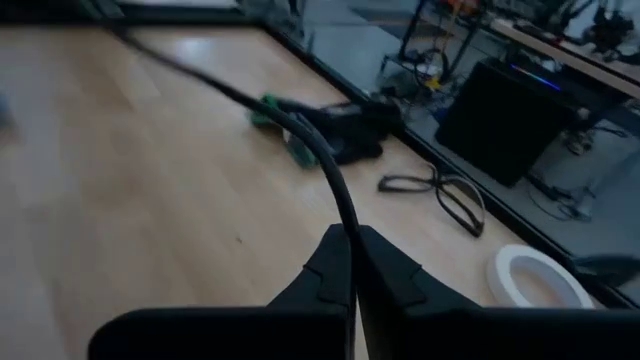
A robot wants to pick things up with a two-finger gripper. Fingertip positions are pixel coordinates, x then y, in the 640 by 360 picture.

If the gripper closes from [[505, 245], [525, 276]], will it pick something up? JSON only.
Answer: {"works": true}

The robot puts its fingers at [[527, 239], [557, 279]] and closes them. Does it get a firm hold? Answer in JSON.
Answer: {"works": false, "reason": "finger_hits_object"}

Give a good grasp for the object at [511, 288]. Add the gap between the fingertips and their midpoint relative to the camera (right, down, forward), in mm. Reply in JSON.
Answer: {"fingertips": [[500, 239], [538, 286]], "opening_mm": 69, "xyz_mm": [242, 100, 399]}

